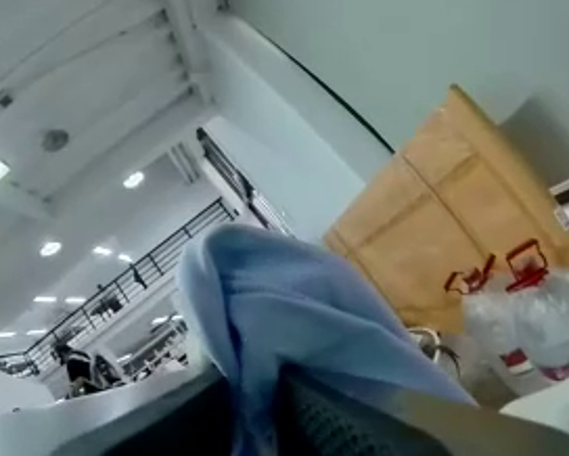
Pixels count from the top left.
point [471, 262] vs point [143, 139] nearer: Point [471, 262].
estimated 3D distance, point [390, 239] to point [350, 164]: 0.51 m.
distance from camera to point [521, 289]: 0.77 m.
